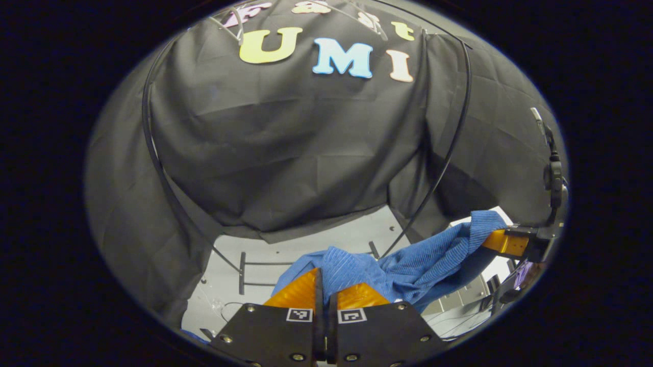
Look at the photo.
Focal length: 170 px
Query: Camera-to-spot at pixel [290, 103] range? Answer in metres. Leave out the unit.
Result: 0.650
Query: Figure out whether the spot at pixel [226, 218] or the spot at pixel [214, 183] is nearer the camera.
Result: spot at pixel [214, 183]
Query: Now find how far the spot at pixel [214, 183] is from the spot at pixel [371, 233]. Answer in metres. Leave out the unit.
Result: 0.998
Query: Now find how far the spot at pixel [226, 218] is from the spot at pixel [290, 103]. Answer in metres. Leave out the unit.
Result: 0.843
